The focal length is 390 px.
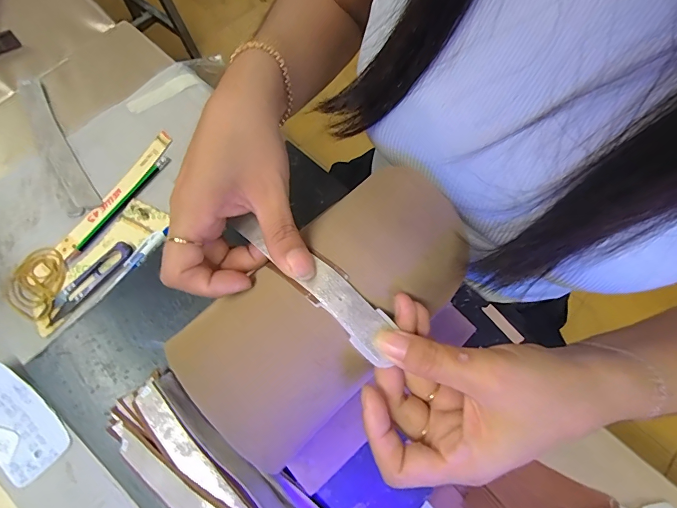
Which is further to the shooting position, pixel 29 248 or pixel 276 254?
pixel 29 248

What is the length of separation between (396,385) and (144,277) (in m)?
0.242

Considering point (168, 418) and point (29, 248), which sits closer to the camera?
point (168, 418)

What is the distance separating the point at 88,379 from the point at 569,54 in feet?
1.259

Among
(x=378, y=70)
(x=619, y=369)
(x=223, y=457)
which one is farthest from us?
(x=223, y=457)

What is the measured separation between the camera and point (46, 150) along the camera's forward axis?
0.421m

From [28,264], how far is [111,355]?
0.509 ft

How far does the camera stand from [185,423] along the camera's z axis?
0.278 meters

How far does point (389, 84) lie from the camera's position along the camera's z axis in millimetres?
227

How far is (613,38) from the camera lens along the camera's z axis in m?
0.163

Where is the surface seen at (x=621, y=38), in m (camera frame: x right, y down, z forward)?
(0.117, -0.089, 0.161)

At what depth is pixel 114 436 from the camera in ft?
0.967

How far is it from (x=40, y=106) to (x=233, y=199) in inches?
15.55

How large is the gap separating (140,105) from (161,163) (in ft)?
0.277

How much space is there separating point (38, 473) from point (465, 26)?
0.453 m

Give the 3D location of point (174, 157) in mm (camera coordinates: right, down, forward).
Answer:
(-185, -108, 439)

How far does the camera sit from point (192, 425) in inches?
10.90

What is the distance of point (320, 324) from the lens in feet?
0.696

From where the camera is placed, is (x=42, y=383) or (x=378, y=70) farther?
(x=42, y=383)

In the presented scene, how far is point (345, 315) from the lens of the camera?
0.684ft

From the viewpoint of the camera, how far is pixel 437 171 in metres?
0.242

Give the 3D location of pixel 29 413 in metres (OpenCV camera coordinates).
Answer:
(-0.271, 0.140, 0.341)

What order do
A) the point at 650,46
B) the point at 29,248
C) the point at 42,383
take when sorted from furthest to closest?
the point at 29,248 > the point at 42,383 > the point at 650,46
